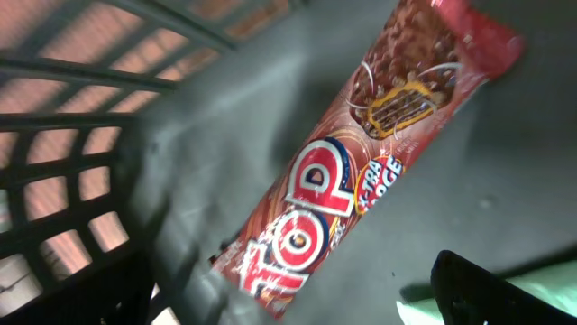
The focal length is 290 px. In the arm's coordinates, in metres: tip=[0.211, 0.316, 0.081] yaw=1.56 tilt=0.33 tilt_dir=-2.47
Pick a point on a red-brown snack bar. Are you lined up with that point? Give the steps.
Red-brown snack bar: at (444, 50)
Spot straight below the gripper: (306, 220)
Error right in the picture ≈ 0.050 m
Error up in the picture ≈ 0.073 m
Picture right, in the arm's axes = (cos(yaw), sin(yaw)) = (cos(1.56), sin(1.56)) = (0.011, 1.000)
Picture up, in the arm's axes = (-sin(yaw), cos(yaw)) = (-1.000, 0.011)
Move = error right × picture right + error up × picture up = 0.050 × (0.011, 1.000) + 0.073 × (-1.000, 0.011) = (-0.072, 0.051) m
New position = tip + move = (0.211, 0.316) + (-0.072, 0.051) = (0.139, 0.367) m
Length of the move = √((-0.072)² + 0.051²) = 0.088 m
Lined up (within 0.02 m)? 0.088 ≥ 0.02, so no
